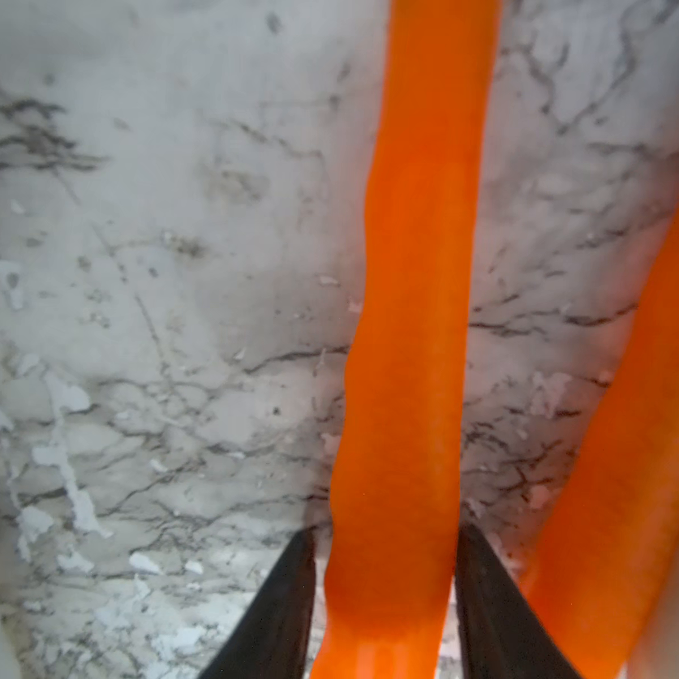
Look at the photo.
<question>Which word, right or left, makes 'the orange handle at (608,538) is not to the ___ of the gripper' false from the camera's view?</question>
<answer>Right</answer>
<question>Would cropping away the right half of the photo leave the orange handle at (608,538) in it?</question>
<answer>No</answer>
